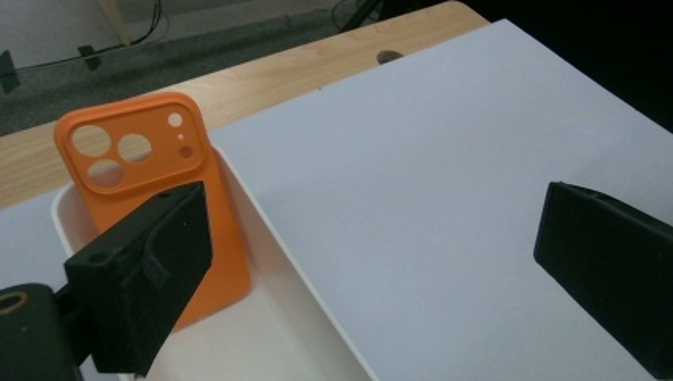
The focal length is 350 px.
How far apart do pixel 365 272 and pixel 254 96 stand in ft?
0.839

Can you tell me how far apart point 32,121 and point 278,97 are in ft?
3.942

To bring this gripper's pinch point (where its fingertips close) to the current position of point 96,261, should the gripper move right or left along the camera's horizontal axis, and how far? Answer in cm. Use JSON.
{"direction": "left", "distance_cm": 5.2}

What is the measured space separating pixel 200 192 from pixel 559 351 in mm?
331

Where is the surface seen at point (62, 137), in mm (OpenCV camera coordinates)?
(-139, -27, 174)

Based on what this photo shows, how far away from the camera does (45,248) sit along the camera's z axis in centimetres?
27.1

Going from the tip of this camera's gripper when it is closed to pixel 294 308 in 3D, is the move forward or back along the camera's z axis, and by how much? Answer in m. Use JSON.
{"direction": "forward", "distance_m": 0.113}

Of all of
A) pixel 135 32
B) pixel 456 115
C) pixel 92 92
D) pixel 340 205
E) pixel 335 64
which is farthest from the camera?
pixel 135 32

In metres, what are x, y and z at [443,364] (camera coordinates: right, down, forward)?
(0.084, 0.137, 0.270)

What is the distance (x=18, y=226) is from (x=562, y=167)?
54.8cm

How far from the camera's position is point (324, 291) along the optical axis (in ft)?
0.937

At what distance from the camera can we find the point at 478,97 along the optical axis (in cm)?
45.9

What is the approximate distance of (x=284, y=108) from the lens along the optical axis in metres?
0.389

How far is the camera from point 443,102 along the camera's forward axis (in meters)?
0.441

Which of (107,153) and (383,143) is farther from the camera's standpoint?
(383,143)

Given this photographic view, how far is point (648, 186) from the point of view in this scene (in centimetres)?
41.5

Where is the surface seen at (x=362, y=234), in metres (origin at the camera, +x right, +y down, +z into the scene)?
(0.024, 0.040, 0.320)

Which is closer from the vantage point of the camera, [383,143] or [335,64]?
[383,143]

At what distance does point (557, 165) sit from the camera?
1.348ft

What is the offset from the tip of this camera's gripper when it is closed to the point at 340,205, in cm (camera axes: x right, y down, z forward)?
(-0.6, 1.2, 22.1)

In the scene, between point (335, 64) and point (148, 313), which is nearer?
point (148, 313)

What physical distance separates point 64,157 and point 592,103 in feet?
2.001

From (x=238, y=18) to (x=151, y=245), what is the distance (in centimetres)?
180.3

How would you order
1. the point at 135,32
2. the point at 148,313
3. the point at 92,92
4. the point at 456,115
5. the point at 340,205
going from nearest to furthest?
the point at 148,313, the point at 340,205, the point at 456,115, the point at 92,92, the point at 135,32

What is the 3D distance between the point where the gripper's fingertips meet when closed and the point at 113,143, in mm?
156

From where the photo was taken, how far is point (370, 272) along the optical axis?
30.1cm

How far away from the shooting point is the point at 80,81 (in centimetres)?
127.7
